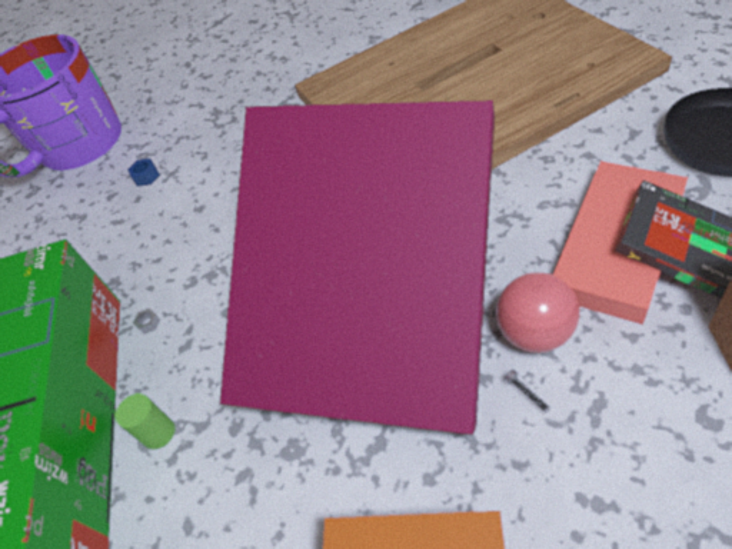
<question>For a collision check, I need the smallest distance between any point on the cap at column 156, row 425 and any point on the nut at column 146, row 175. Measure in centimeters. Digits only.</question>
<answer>19</answer>
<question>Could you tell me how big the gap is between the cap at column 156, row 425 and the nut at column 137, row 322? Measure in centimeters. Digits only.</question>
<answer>6</answer>
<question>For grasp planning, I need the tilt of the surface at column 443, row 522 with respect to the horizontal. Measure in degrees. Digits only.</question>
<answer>0</answer>
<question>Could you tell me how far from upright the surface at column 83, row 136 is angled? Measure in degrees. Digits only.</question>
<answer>5</answer>
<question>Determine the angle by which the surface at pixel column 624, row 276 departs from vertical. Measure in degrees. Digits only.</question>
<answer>90</answer>
